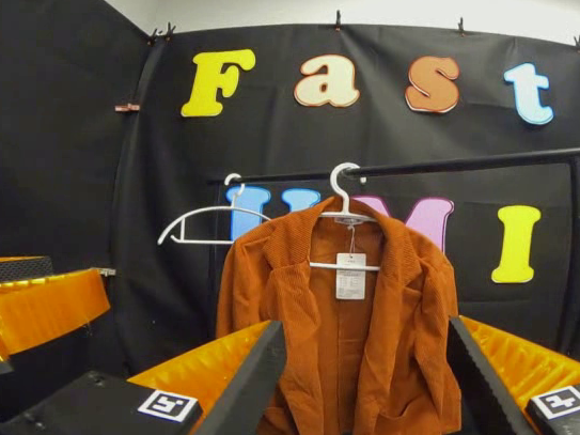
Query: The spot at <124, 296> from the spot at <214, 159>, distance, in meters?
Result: Straight line: 0.709 meters.
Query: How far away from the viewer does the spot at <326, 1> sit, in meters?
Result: Approximately 1.436 meters.
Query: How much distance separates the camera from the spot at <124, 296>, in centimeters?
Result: Approximately 121.4 centimeters.
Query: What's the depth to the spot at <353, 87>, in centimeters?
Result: It's 109.2 centimeters away.
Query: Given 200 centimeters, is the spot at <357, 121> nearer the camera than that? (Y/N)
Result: Y
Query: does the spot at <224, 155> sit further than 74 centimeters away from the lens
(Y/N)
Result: Y
